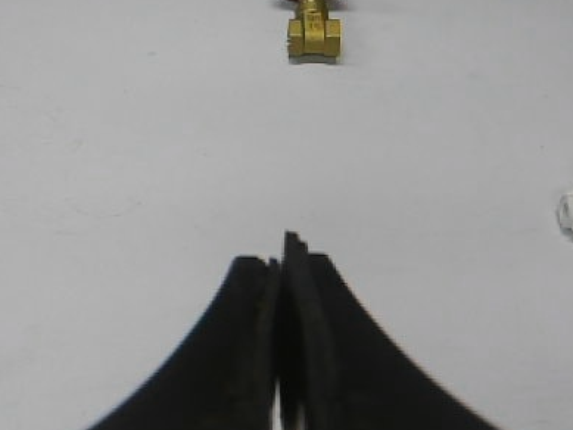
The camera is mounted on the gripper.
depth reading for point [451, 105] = 45.4 centimeters.
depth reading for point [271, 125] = 43.6 centimeters.
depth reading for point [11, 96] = 43.8 centimeters.
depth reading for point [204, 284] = 36.9 centimeters.
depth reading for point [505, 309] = 36.8 centimeters.
